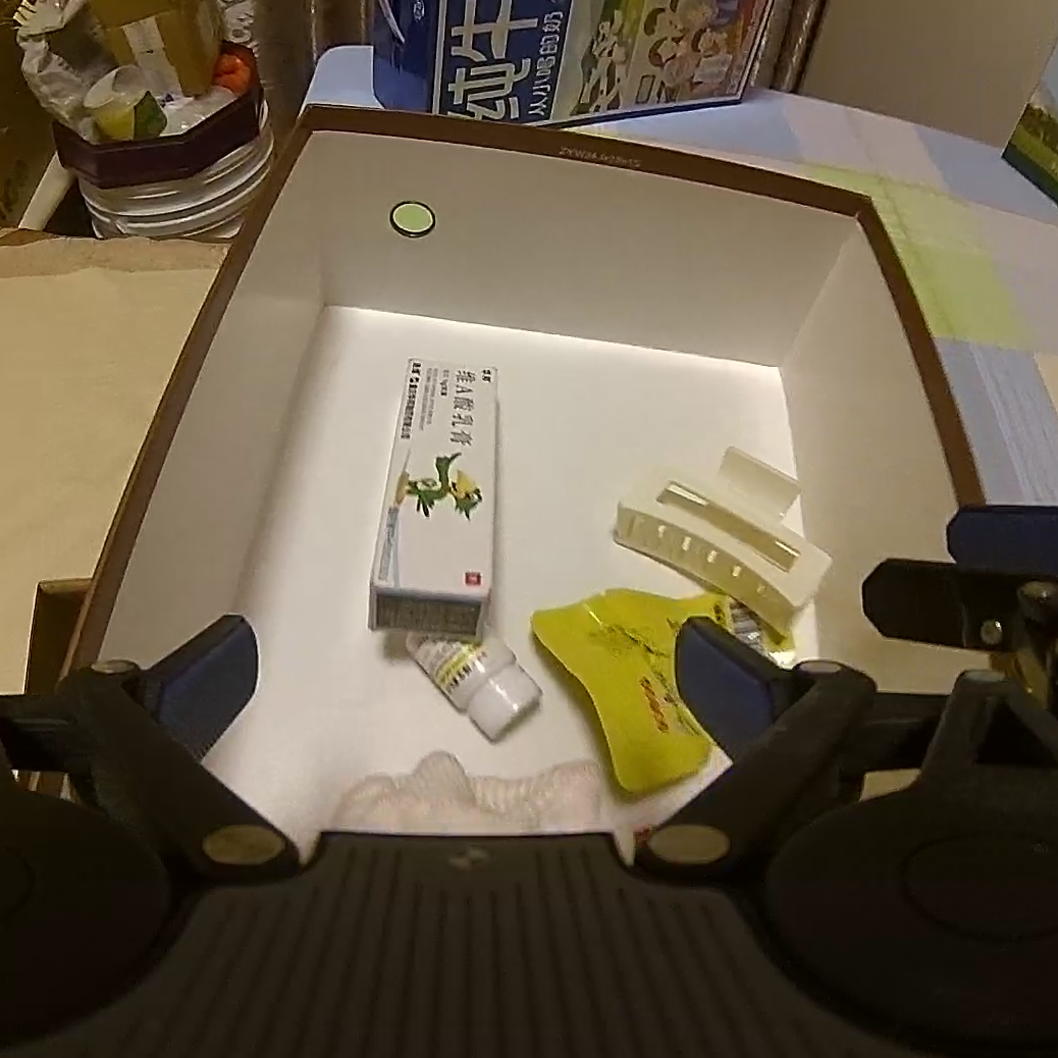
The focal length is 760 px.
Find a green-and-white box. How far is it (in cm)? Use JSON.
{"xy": [432, 562], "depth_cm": 23.9}
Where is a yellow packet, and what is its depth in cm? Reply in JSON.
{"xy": [614, 640], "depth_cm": 25.8}
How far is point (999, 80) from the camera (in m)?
0.706
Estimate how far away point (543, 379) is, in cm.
35.2
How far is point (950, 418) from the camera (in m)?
0.217
